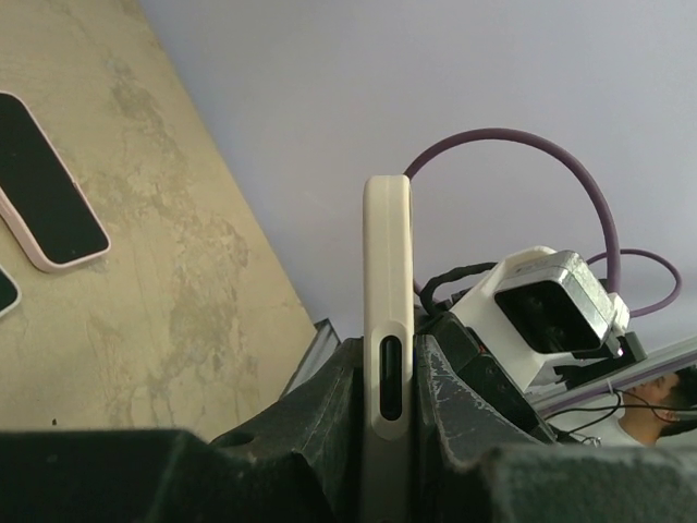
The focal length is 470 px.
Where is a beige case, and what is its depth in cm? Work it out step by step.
Pixel: (388, 213)
Endpoints: (365, 349), (412, 349)
Size in pixels = 412 - 365 = 47 px
Physical size ≈ 1.1 cm
Distance = focal length · physical size / size in pixels = 470 · 1.1 / 47 = 11.0 cm
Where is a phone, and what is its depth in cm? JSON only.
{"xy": [0, 142], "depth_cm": 35.8}
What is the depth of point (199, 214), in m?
0.61
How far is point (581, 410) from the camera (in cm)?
83.9
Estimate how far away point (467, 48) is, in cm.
69.2
